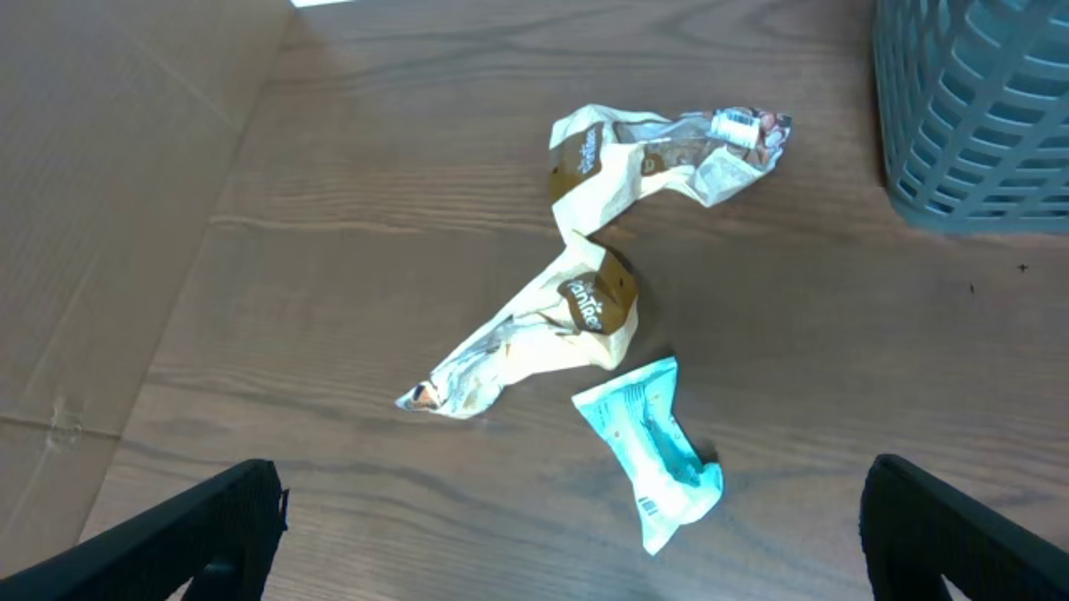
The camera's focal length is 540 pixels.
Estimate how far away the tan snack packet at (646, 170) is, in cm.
47.0
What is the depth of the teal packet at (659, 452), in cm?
38.0
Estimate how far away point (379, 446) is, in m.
0.486
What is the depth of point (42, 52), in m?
0.490
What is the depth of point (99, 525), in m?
0.535
